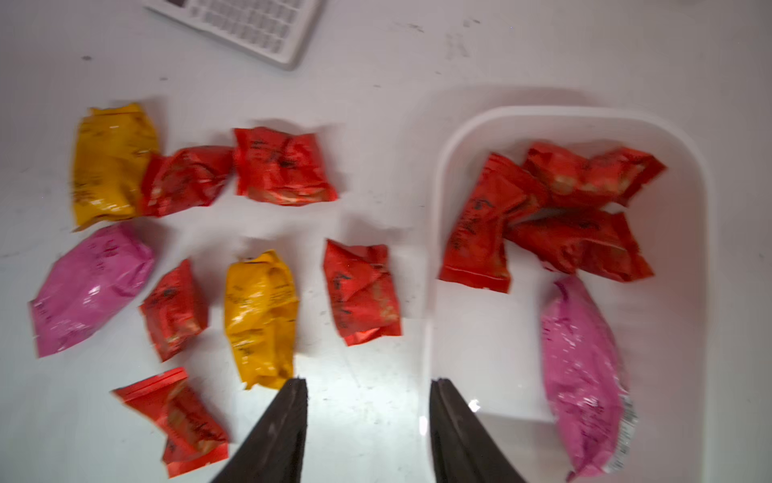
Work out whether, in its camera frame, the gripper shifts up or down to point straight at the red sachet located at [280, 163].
up
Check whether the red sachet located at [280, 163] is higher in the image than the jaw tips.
yes
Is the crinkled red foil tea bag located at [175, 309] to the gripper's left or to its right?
left
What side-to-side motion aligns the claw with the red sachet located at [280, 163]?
left: 3.2 inches
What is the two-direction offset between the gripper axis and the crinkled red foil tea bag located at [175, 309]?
left: 6.3 inches, down: 2.1 inches
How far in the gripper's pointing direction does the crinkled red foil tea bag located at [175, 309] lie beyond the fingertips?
approx. 4.2 inches
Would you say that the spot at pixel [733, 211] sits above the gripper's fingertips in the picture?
yes
